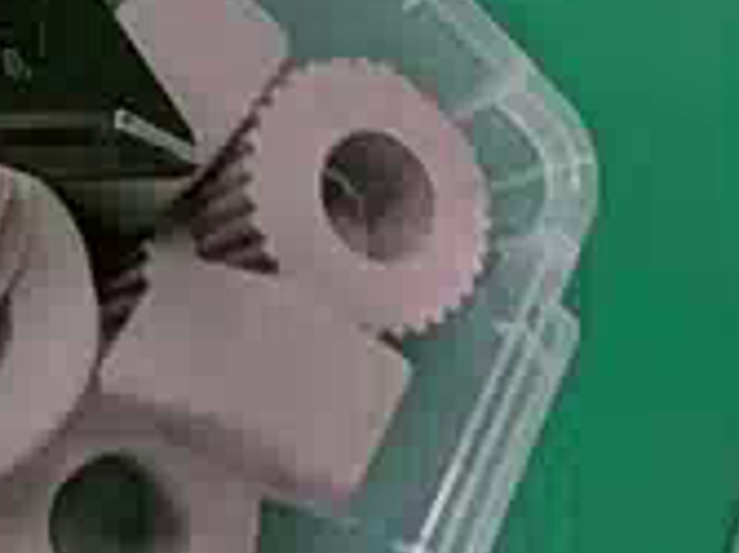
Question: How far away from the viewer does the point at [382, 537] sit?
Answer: Approx. 338 millimeters

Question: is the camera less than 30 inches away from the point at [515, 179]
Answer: Yes

